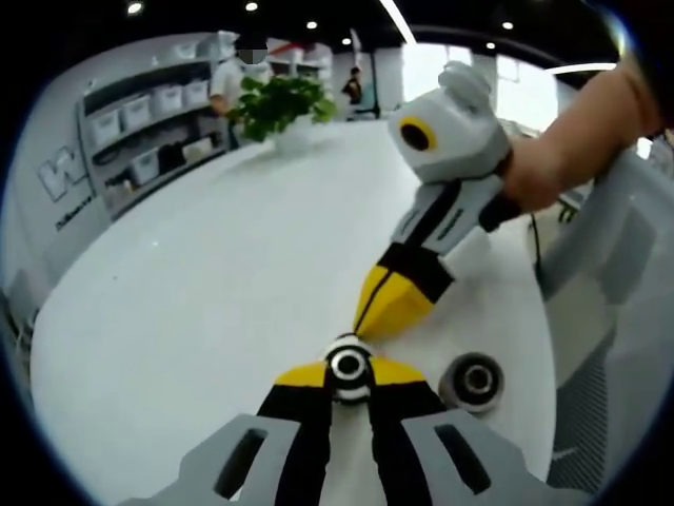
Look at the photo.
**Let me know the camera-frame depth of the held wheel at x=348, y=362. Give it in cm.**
That's 12.4 cm.

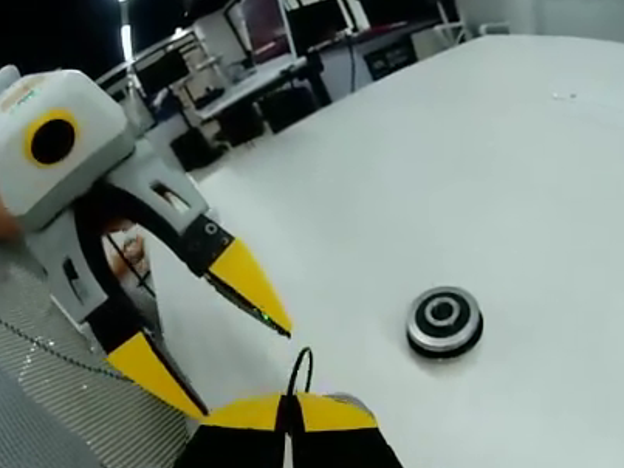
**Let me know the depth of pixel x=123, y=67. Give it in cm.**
That's 363.4 cm.

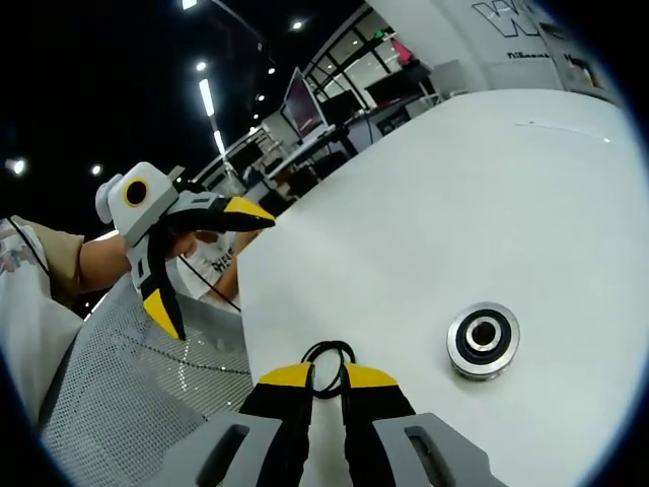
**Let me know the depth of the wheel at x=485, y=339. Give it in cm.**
That's 8.0 cm.

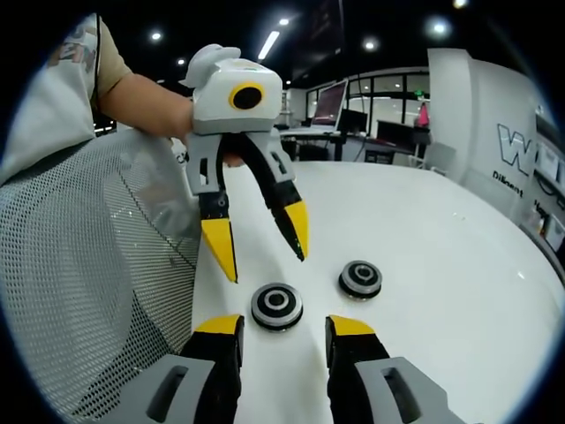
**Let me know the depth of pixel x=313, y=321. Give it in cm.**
That's 14.4 cm.

